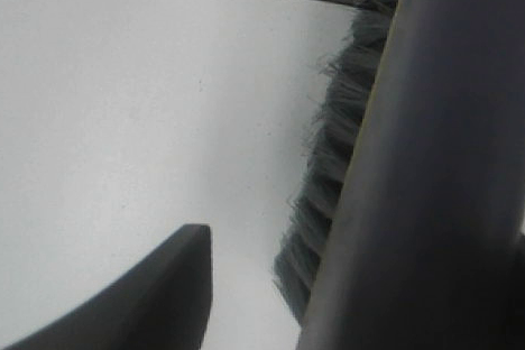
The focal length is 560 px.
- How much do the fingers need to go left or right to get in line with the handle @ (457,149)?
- Right by 1.9 cm.
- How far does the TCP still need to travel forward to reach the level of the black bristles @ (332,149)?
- 7.8 cm.
